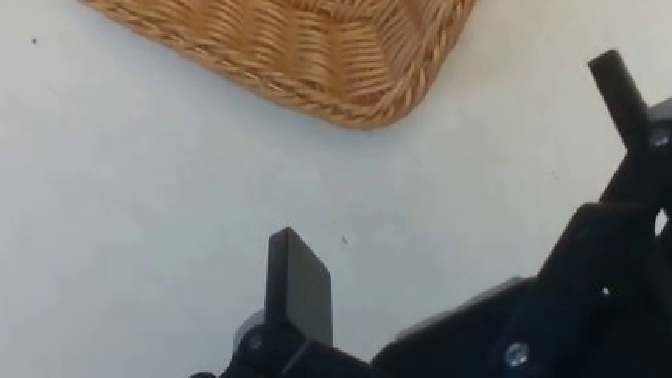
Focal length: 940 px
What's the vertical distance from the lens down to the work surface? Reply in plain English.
The lens's height over the work surface is 0.496 metres.
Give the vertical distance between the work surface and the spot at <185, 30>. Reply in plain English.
Relative to the work surface, the height of the spot at <185, 30> is 0.060 metres.
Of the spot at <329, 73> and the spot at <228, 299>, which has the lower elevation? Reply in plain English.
Of the spot at <329, 73> and the spot at <228, 299>, the spot at <228, 299> is lower.
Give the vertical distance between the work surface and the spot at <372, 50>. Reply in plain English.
The spot at <372, 50> is 0.027 metres above the work surface.
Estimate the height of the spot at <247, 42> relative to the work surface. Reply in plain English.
Measured up from the work surface, the spot at <247, 42> is at 0.046 metres.
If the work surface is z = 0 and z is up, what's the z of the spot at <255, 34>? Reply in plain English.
Relative to the work surface, the height of the spot at <255, 34> is 0.040 metres.
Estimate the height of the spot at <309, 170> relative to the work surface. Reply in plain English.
The spot at <309, 170> is 0.000 metres above the work surface.
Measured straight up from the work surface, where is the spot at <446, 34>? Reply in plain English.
The spot at <446, 34> is 0.061 metres above the work surface.
